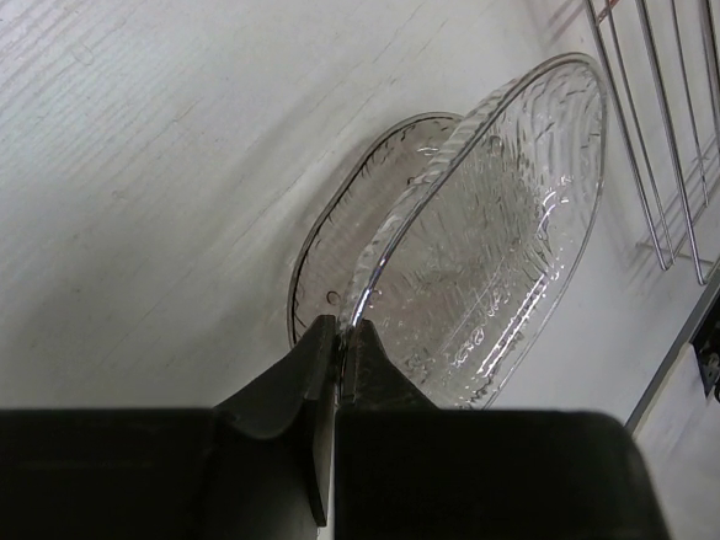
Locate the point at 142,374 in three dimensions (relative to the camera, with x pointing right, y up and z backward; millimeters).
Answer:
(-79, -38, -174)

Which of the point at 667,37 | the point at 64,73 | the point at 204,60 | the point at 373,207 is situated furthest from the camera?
the point at 667,37

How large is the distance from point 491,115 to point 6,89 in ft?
0.49

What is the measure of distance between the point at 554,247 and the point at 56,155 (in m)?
0.20

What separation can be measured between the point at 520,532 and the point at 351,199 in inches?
7.36

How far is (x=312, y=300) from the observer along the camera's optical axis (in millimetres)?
207

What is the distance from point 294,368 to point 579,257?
17.5 cm

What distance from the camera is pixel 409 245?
0.18 m

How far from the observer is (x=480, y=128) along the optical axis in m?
0.17

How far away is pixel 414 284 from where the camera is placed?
183 millimetres

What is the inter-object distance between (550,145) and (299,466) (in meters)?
0.17

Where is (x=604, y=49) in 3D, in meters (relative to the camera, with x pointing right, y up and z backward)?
(0.146, 0.131, -0.286)

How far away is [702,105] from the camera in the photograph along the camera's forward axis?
1.233 ft

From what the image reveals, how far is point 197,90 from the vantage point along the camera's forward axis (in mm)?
166

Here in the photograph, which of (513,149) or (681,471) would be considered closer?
(513,149)

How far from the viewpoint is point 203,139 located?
0.17m

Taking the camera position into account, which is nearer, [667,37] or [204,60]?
[204,60]

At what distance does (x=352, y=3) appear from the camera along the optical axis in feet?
0.63

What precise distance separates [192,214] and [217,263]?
21mm

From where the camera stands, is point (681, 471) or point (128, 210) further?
point (681, 471)

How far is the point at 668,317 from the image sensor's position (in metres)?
0.43

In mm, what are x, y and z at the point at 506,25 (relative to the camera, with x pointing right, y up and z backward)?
(73, 123, -242)

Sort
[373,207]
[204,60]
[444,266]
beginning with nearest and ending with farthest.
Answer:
1. [204,60]
2. [444,266]
3. [373,207]
